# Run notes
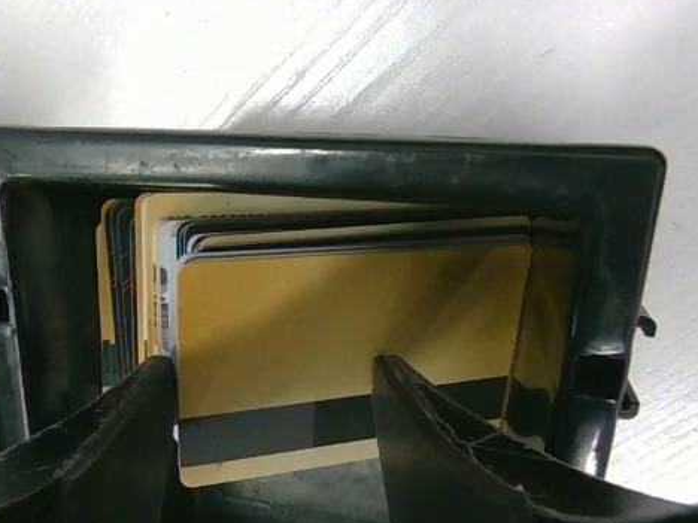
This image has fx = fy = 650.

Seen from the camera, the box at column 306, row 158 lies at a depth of 10.5 cm.
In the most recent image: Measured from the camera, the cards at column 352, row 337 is 14.3 cm away.
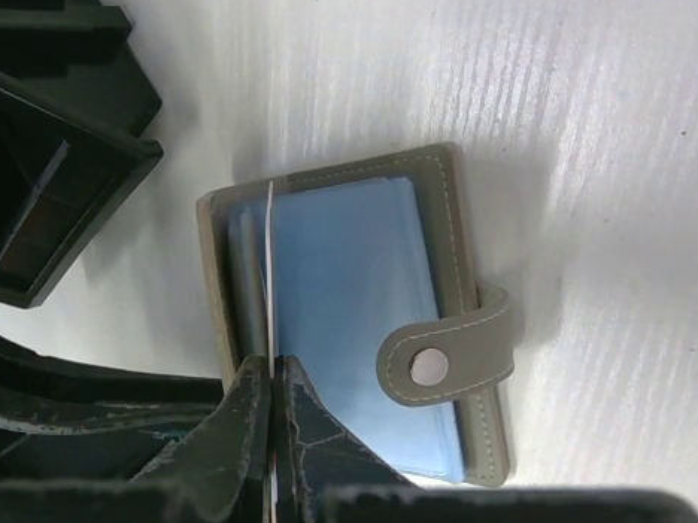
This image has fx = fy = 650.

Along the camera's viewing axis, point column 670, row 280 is 16.1 cm out.
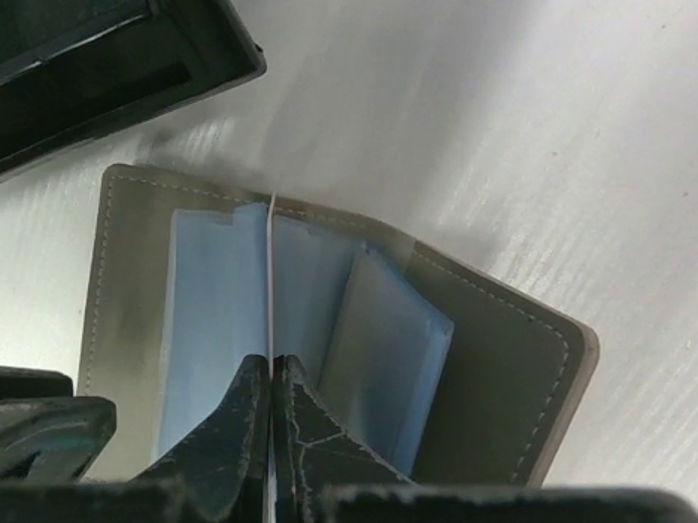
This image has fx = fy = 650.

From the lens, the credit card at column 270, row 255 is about 15.8 cm away.
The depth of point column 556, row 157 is 17.0 cm.
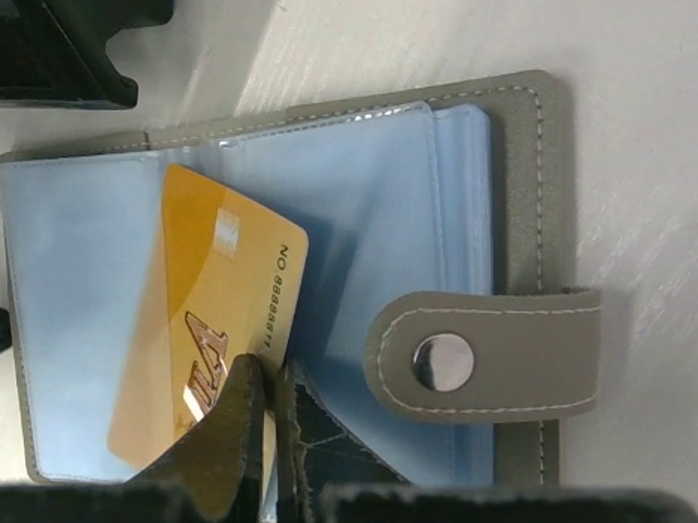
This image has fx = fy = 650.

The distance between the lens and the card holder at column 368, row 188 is 14.3 cm.
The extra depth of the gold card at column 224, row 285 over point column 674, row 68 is 2.9 cm.
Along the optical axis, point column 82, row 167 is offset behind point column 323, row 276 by 2.9 cm.
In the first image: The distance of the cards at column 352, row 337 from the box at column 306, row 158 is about 5.1 cm.
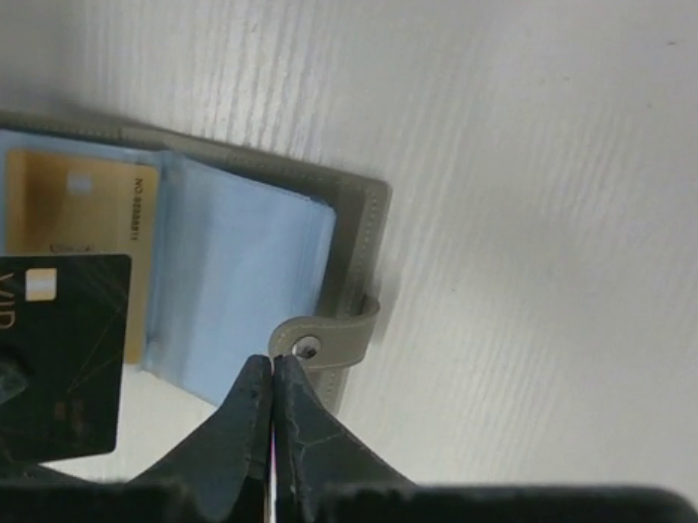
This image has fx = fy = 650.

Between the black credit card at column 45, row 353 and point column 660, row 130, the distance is 20.7 cm.
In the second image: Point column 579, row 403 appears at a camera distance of 18.0 cm.
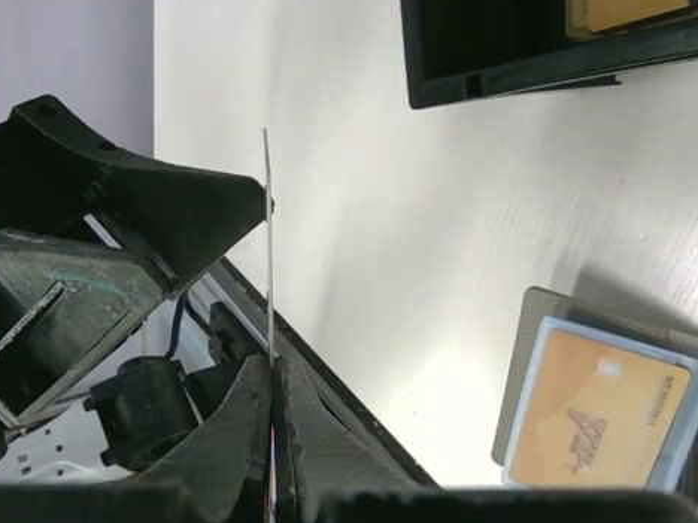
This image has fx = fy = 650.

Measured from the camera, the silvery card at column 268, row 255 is 53.1 cm away.
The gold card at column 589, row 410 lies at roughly 28.5 cm from the camera.
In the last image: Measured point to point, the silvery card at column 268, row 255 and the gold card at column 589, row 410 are 30.7 cm apart.
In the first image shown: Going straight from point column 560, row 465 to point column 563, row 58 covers 11.1 cm.
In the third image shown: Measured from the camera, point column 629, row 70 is 16.5 cm away.
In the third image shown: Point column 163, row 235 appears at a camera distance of 18.8 cm.
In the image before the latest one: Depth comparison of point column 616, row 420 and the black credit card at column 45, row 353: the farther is point column 616, row 420.
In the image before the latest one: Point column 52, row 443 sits 21.5 cm from the camera.
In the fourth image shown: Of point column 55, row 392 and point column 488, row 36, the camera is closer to point column 488, row 36.
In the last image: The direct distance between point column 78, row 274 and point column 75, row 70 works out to 53.9 cm.
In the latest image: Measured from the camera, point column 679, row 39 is 17.6 cm away.
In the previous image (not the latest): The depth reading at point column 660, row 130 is 20.9 cm.
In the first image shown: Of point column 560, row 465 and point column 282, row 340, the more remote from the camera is point column 282, row 340.
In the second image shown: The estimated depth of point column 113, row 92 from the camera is 22.1 cm.
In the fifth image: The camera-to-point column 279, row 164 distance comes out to 23.4 cm.
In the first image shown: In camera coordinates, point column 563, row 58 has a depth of 16.4 cm.
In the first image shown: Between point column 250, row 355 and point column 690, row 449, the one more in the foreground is point column 250, row 355.
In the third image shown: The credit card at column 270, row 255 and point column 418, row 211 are 4.4 cm apart.
